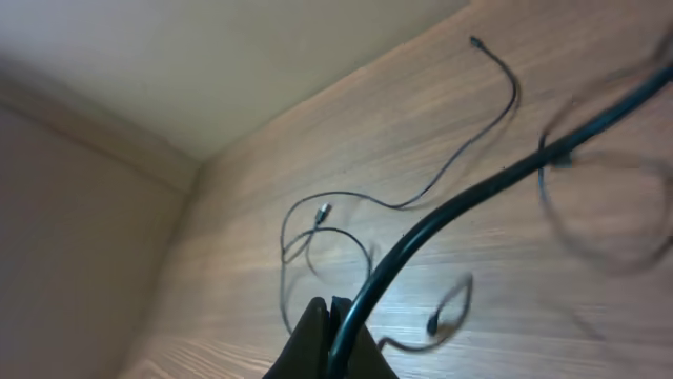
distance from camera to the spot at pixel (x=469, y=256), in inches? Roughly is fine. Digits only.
13
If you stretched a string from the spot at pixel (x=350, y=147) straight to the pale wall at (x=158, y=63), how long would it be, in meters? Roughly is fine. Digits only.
0.49
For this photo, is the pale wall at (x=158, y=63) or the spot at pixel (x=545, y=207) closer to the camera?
spot at pixel (x=545, y=207)
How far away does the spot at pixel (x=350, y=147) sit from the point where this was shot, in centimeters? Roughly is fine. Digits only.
56
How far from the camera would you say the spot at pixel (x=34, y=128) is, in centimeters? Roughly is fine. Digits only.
79
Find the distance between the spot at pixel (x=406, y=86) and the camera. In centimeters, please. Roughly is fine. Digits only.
53
